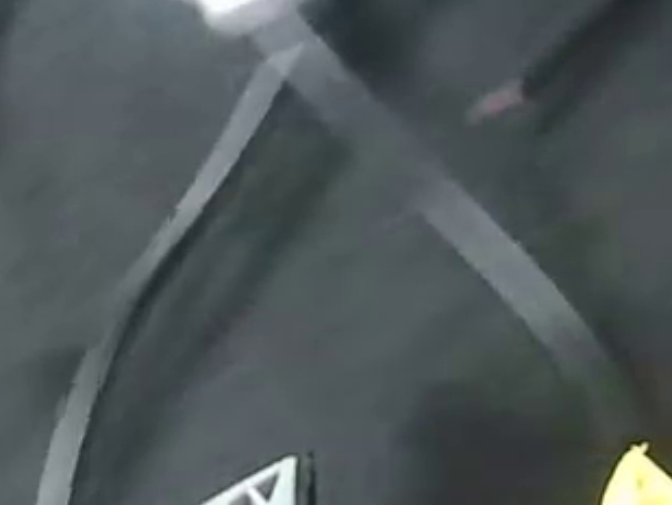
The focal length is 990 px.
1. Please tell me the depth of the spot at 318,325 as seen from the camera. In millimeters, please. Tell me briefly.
The distance from the camera to the spot at 318,325 is 154 mm.
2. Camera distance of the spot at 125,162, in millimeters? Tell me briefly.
The spot at 125,162 is at a depth of 170 mm.
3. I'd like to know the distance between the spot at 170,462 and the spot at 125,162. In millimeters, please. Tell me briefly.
The distance of the spot at 170,462 from the spot at 125,162 is about 51 mm.
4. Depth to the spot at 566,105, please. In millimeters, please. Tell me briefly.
Seen from the camera, the spot at 566,105 lies at a depth of 150 mm.
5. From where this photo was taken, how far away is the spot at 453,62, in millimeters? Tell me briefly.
From the viewpoint of this photo, the spot at 453,62 is 156 mm away.
